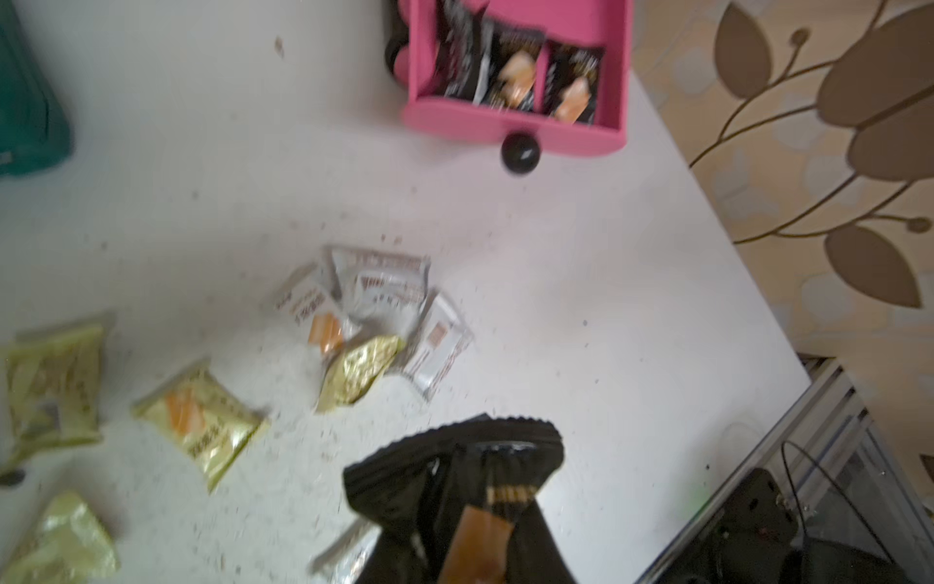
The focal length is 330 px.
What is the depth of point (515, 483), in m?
0.072
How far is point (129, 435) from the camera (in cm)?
23.1
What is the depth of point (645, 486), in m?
0.332
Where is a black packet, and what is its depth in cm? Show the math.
Location: (572, 80)
Opposite edges: (546, 80), (597, 87)
Span in pixels = sqrt((597 - 546)^2 + (87 - 80)^2) = 51 px
Real span: about 4.2 cm
Depth = focal length * real span / span in pixels = 330 * 4.2 / 51 = 27.2 cm
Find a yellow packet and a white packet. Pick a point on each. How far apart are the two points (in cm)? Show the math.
Yellow packet: at (199, 416), depth: about 22.7 cm
White packet: at (381, 281), depth: about 27.6 cm
Offset across the image: about 14.6 cm
Depth offset = 27.6 - 22.7 = 4.9 cm
Straight-line distance = sqrt(offset across the image^2 + depth offset^2) = sqrt(14.6^2 + 4.9^2) = 15.4 cm
